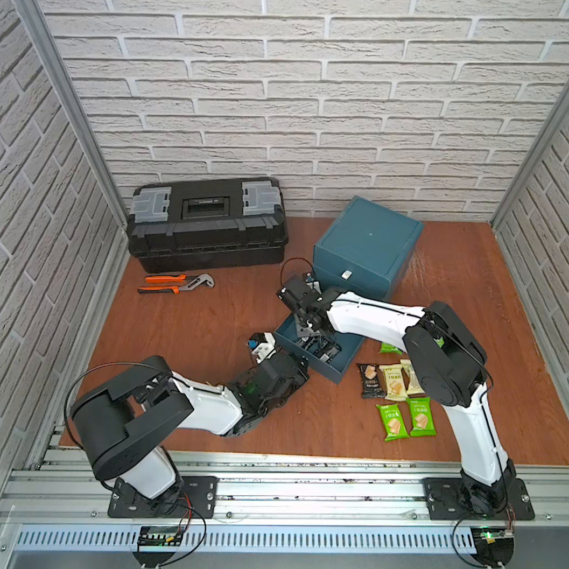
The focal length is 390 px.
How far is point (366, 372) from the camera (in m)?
0.908
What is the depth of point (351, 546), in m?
0.711
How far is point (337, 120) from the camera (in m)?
1.007
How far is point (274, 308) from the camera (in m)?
1.036
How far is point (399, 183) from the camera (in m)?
1.162
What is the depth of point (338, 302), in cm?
70.9
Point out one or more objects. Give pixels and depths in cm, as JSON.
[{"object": "teal drawer cabinet", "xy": [367, 246], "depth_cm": 87.8}, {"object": "aluminium front rail frame", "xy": [281, 515], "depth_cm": 75.1}, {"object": "orange handled groove pliers", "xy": [182, 281], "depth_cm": 107.3}, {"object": "black plastic toolbox", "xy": [198, 224], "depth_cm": 98.7}]
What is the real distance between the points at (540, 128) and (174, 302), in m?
1.062
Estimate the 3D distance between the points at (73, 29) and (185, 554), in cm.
106.5
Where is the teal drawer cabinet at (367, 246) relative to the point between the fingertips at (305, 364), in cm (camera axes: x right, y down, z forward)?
14.0, -27.1, -2.5
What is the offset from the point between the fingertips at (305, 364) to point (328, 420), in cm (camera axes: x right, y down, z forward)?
4.8, 11.1, -4.5
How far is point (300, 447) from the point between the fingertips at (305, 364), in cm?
17.4
